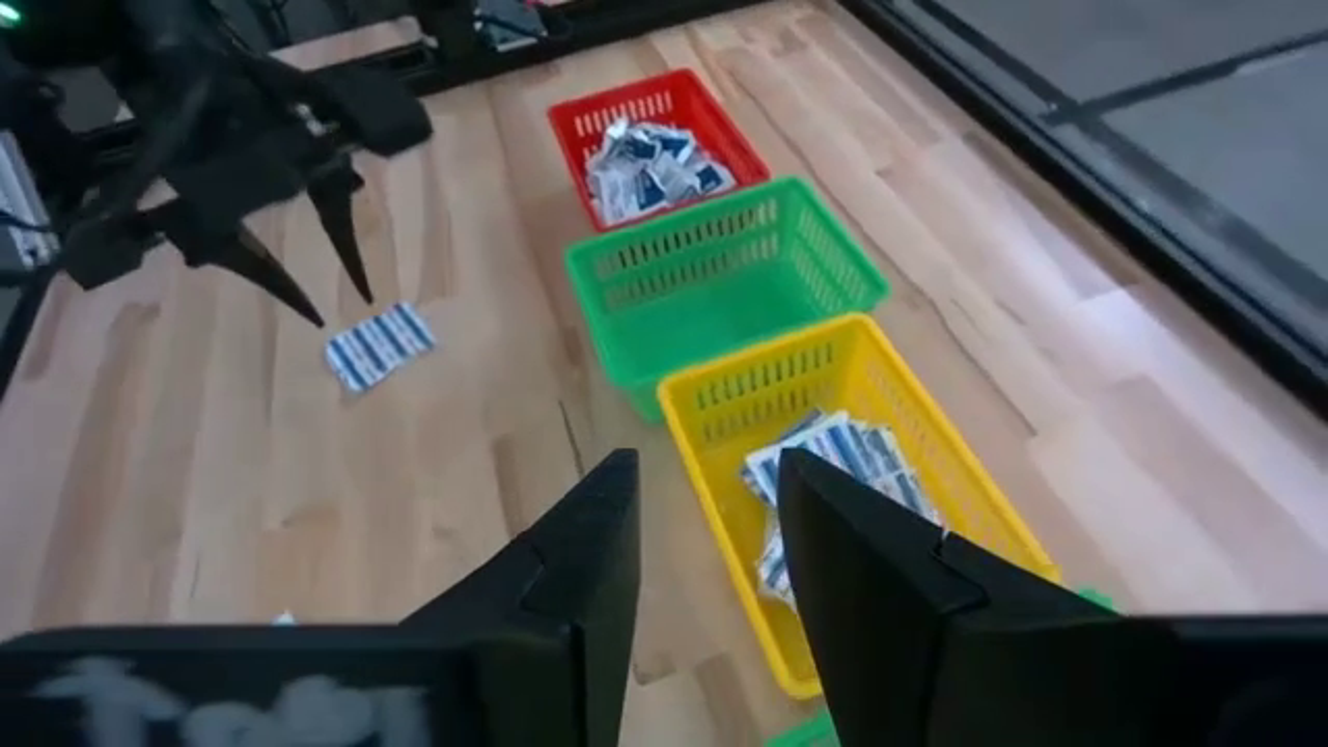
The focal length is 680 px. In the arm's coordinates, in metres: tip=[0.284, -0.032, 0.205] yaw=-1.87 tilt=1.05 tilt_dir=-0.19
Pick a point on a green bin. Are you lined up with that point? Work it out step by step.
Green bin: pixel (727, 272)
Spot straight below the gripper: (779, 746)
Offset right in the picture ≈ -0.006 m
Offset up in the picture ≈ 0.270 m
Picture right, in the arm's axes = (cos(yaw), sin(yaw)) = (cos(-1.87), sin(-1.87)) = (-0.295, -0.956)
Picture up, in the arm's axes = (-sin(yaw), cos(yaw)) = (0.956, -0.295)
Move = offset right * picture right + offset up * picture up = -0.006 * (-0.295, -0.956) + 0.270 * (0.956, -0.295) = (0.260, -0.074) m
New position = tip + move = (0.284, -0.032) + (0.260, -0.074) = (0.544, -0.106) m
Distance to move = sqrt(0.260^2 + (-0.074)^2) = 0.270 m
Lined up (within 0.02 m)? 0.270 >= 0.02, so no
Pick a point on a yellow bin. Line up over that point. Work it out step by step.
Yellow bin: pixel (833, 366)
Spot straight below the gripper: (779, 746)
Offset right in the picture ≈ 0.046 m
Offset up in the picture ≈ 0.169 m
Picture right, in the arm's axes = (cos(yaw), sin(yaw)) = (cos(-1.87), sin(-1.87)) = (-0.295, -0.956)
Picture up, in the arm's axes = (-sin(yaw), cos(yaw)) = (0.956, -0.295)
Move = offset right * picture right + offset up * picture up = 0.046 * (-0.295, -0.956) + 0.169 * (0.956, -0.295) = (0.148, -0.094) m
New position = tip + move = (0.284, -0.032) + (0.148, -0.094) = (0.432, -0.126) m
Distance to move = sqrt(0.148^2 + (-0.094)^2) = 0.175 m
Lined up before moving (within 0.02 m)? 0.175 >= 0.02, so no
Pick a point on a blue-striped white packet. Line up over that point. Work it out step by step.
Blue-striped white packet: pixel (389, 339)
Spot straight below the gripper: (779, 746)
Offset right in the picture ≈ -0.230 m
Offset up in the picture ≈ 0.240 m
Picture right, in the arm's axes = (cos(yaw), sin(yaw)) = (cos(-1.87), sin(-1.87)) = (-0.295, -0.956)
Picture up, in the arm's axes = (-sin(yaw), cos(yaw)) = (0.956, -0.295)
Move = offset right * picture right + offset up * picture up = -0.230 * (-0.295, -0.956) + 0.240 * (0.956, -0.295) = (0.297, 0.149) m
New position = tip + move = (0.284, -0.032) + (0.297, 0.149) = (0.581, 0.117) m
Distance to move = sqrt(0.297^2 + 0.149^2) = 0.332 m
Lined up before moving (within 0.02 m)? 0.332 >= 0.02, so no
